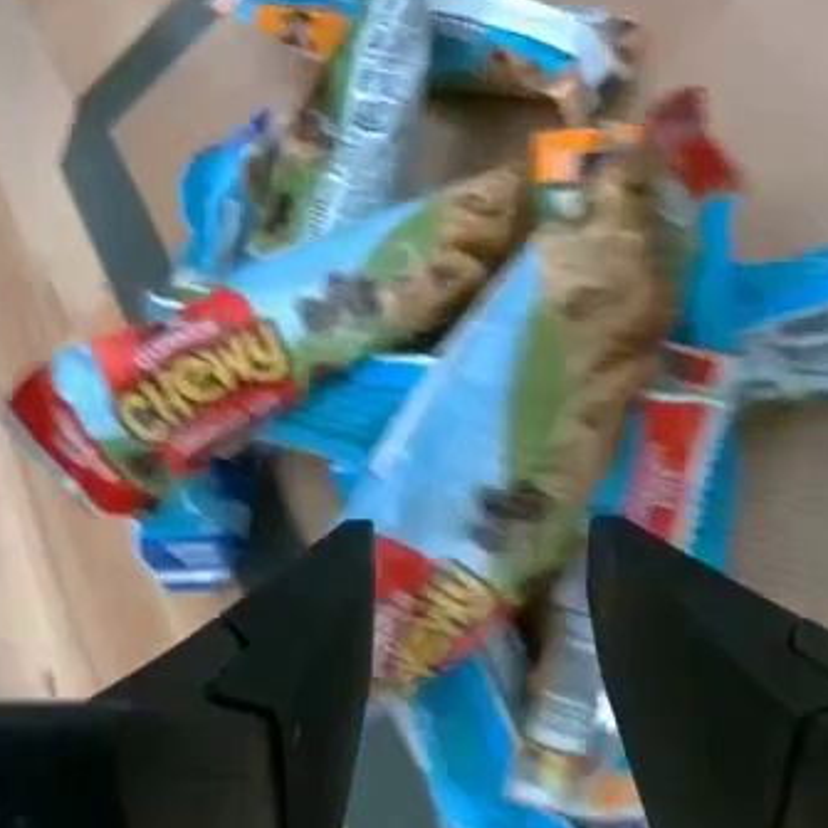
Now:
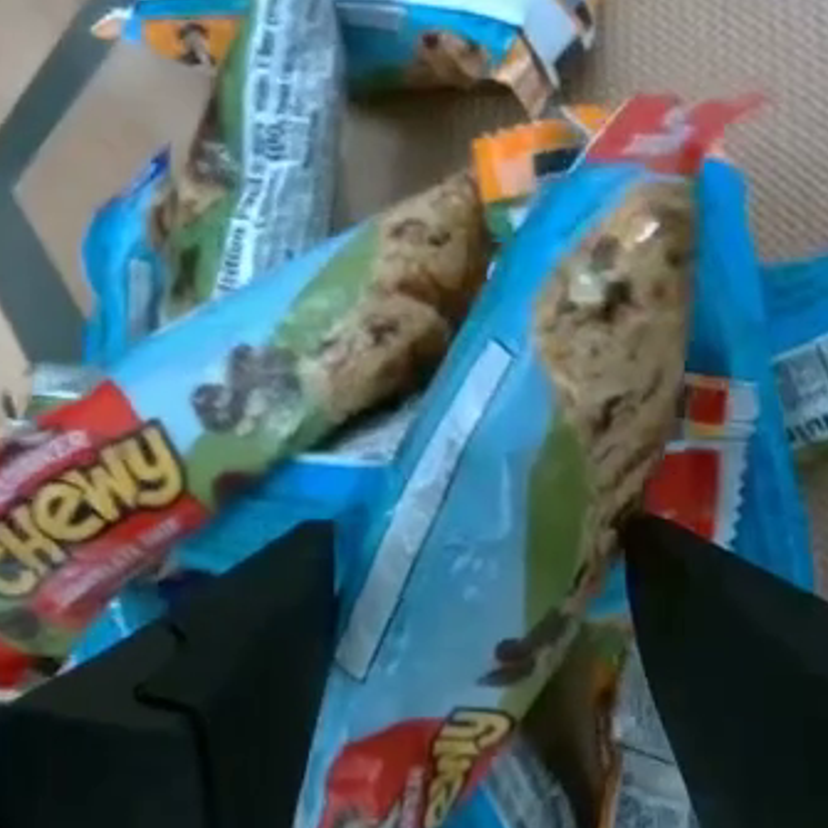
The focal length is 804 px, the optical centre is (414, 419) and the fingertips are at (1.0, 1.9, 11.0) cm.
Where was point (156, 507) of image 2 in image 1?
[265, 384]
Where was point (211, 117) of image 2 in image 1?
[320, 90]
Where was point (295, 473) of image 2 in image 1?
[370, 368]
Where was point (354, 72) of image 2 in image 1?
[435, 72]
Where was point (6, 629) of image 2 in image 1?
[133, 467]
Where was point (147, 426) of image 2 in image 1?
[262, 322]
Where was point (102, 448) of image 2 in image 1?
[228, 335]
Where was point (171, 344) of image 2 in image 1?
[279, 264]
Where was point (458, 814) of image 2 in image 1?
[447, 675]
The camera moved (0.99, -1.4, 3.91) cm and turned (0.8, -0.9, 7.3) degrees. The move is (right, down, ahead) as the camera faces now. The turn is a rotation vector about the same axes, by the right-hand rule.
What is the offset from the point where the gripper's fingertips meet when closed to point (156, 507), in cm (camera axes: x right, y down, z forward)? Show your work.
Match in image 1: (265, 384)
Lens distortion: small
Corrected for the turn = (265, 384) rotated by (-0.8, 0.9, -7.3) degrees = (276, 414)
Shift in x = 276 - 156 = 120 px
Pixels from centre = 276 - 414 = -138 px
Depth = (focal length * move right - pixels from centre * move ahead) / shift = (804 * 0.99 - (-138) * 3.91) / 120 = (795.96 - (-539.58)) / 120 = 1335.54 / 120 = 11.1 cm
Right of the camera = (x - centre x) * depth / focal length = (156 - 414) * 11.1 / 804 = -3.6 cm
Down from the camera = (y - centre y) * depth / focal length = (507 - 419) * 11.1 / 804 = 1.2 cm
Offset = (right, down, depth) - fingertips = (-3.6, 1.2, 11.1) - (1.0, 1.9, 11.0) = (-4.6, -0.7, 0.1) cm
Between the fingers? maybe
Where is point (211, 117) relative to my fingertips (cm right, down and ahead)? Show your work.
Match in image 1: (320, 90)
Lens distortion: small
Corrected for the turn = (320, 90) rotated by (-0.8, 0.9, -7.3) degrees = (293, 117)
Shift in x = 293 - 211 = 82 px
Pixels from centre = 293 - 414 = -121 px
Depth = (focal length * move right - pixels from centre * move ahead) / shift = (804 * 0.99 - (-121) * 3.91) / 82 = (795.96 - (-473.11)) / 82 = 1269.07 / 82 = 15.5 cm
Right of the camera = (x - centre x) * depth / focal length = (211 - 414) * 15.5 / 804 = -3.9 cm
Down from the camera = (y - centre y) * depth / focal length = (117 - 419) * 15.5 / 804 = -5.8 cm
Offset = (right, down, depth) - fingertips = (-3.9, -5.8, 15.5) - (1.0, 1.9, 11.0) = (-4.9, -7.7, 4.5) cm
Between the fingers? no
